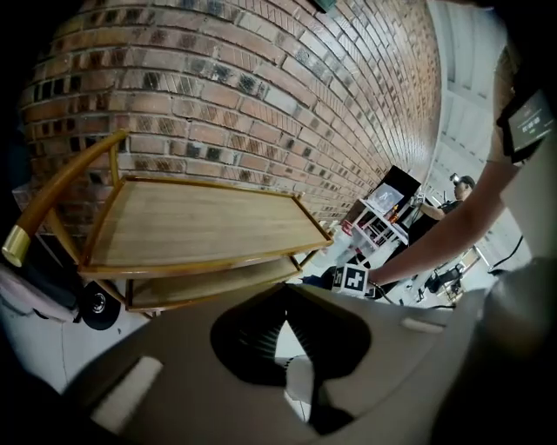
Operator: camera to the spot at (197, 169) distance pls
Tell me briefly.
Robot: About 0.391 m.
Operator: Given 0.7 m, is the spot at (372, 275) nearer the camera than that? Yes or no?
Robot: yes
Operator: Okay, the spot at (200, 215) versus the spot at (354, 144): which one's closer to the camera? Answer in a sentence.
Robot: That would be the spot at (200, 215).
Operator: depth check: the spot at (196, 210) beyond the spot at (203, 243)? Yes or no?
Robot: yes
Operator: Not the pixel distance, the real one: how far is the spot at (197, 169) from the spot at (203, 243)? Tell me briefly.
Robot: Looks like 0.295 m.
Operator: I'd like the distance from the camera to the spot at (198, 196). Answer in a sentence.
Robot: Its depth is about 0.339 m.
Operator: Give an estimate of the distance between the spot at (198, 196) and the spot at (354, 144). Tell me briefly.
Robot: Best guess: 0.811 m.
